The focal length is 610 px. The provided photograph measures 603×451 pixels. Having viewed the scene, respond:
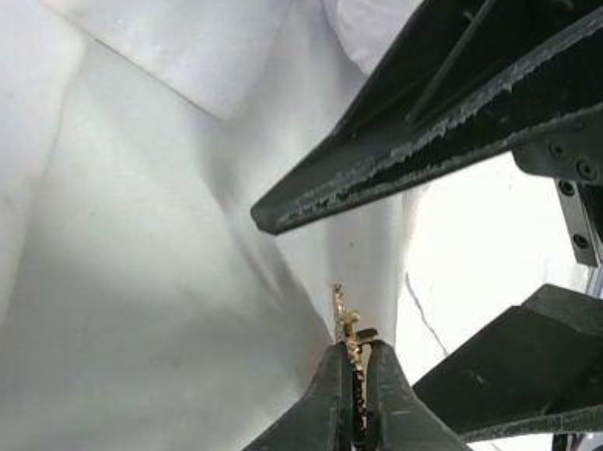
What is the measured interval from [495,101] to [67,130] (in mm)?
85

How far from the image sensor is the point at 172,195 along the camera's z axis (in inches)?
5.94

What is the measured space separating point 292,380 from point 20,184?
10.1cm

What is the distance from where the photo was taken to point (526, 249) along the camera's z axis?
0.420 m

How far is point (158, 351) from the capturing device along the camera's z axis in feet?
0.479

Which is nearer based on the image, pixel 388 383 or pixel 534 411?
pixel 388 383

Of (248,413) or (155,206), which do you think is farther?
(248,413)

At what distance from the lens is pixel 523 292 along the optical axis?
0.412 m

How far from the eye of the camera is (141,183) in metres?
0.143

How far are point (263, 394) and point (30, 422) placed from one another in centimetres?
7.2

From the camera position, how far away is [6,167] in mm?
118

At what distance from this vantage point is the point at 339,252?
21.0 cm

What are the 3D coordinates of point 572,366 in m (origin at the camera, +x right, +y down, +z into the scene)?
(0.075, 0.039, 0.157)

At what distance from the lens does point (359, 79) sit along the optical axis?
0.219 metres

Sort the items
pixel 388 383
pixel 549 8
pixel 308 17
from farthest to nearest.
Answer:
pixel 308 17
pixel 549 8
pixel 388 383

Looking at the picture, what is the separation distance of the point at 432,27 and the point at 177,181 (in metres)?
0.074

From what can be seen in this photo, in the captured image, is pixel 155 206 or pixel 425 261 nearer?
pixel 155 206

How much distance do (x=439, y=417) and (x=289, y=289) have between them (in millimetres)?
59

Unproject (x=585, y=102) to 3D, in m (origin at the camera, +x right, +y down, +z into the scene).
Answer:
(0.052, -0.023, 0.109)

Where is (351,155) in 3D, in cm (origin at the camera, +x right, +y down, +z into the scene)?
(1.1, -1.5, 13.6)

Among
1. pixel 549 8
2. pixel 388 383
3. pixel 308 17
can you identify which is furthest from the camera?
pixel 308 17

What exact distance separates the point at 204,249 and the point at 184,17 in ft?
0.185

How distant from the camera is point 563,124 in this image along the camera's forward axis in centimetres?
11.3
